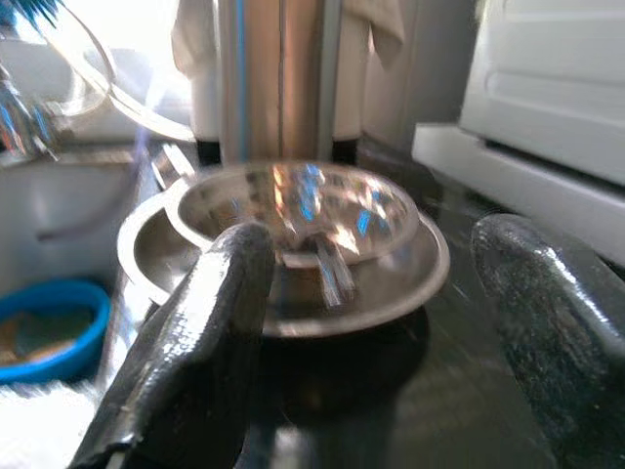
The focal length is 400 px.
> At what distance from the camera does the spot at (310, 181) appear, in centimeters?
It's about 26.3 cm away.
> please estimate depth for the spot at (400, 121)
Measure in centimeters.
Looks like 63.1 cm.
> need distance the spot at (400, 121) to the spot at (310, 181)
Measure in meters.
Roughly 0.422 m.
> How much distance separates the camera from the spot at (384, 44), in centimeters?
It's about 43.2 cm away.
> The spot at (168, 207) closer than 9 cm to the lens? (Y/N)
N
